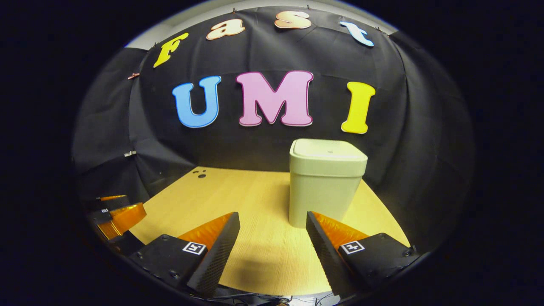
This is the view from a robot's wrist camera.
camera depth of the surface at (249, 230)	39 cm
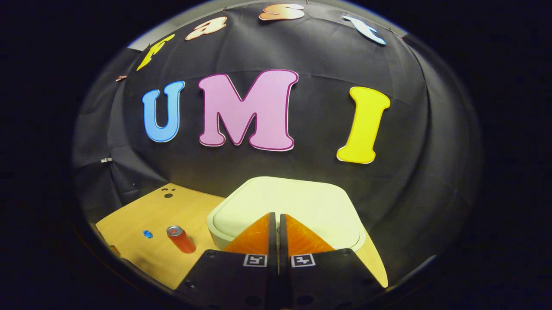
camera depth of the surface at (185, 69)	35 cm
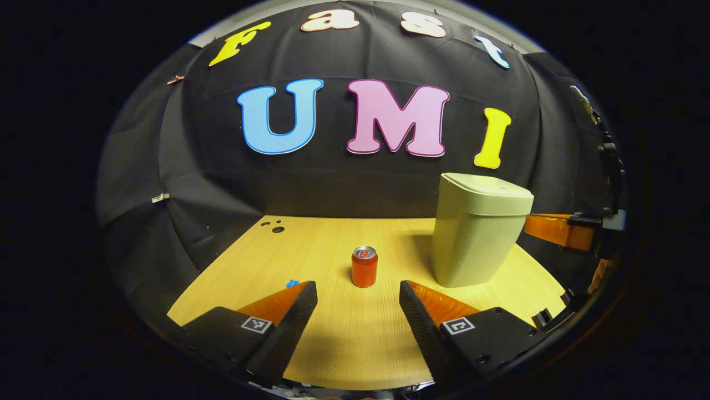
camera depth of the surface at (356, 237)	63 cm
